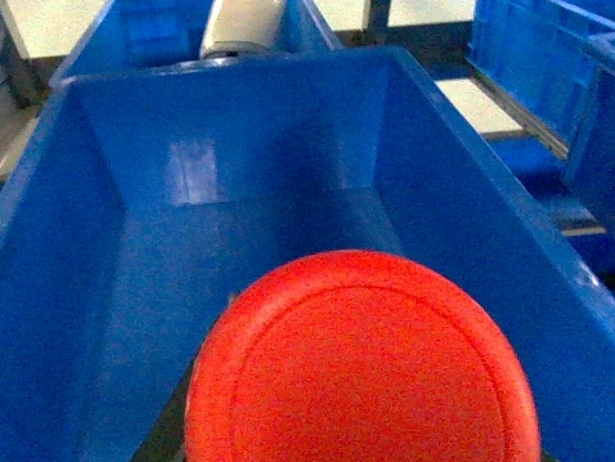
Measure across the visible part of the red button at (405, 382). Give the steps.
Actual size ≈ 4.2 cm
Endpoints: (189, 382), (528, 382)
Size in the image = 528 - 189 = 339 px
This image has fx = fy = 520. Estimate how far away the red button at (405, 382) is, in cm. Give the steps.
Distance = focal length * actual size / size in the image = 520 * 4.2 / 339 = 6.4 cm
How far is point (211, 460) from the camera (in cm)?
6.0
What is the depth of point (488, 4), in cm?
90.3
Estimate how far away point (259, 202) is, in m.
0.627
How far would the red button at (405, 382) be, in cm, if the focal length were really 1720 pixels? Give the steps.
Distance = focal length * actual size / size in the image = 1720 * 4.2 / 339 = 21.3 cm
